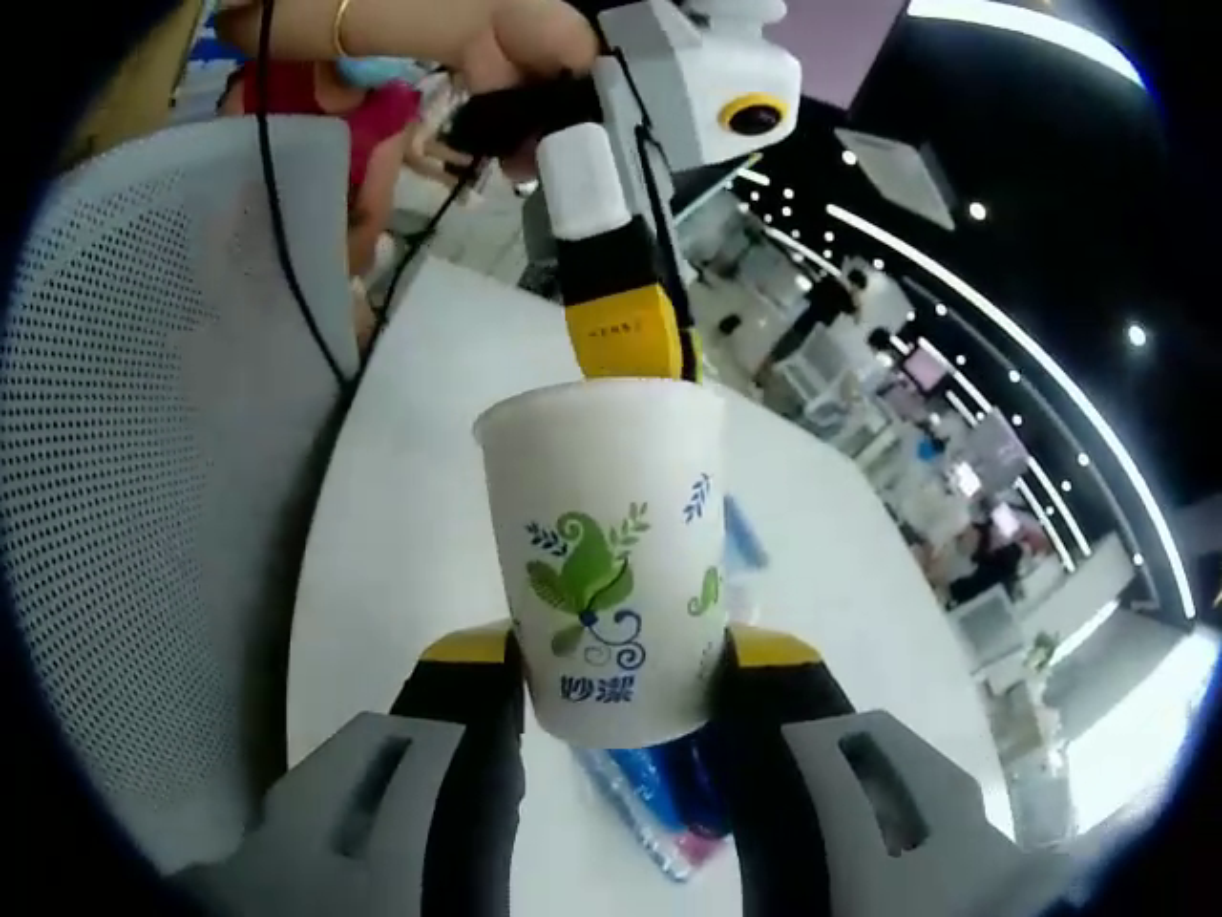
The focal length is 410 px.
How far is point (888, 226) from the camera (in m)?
3.323
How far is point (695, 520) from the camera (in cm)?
8.4
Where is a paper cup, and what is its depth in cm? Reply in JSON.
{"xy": [604, 467], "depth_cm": 7.8}
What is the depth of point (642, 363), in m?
0.109
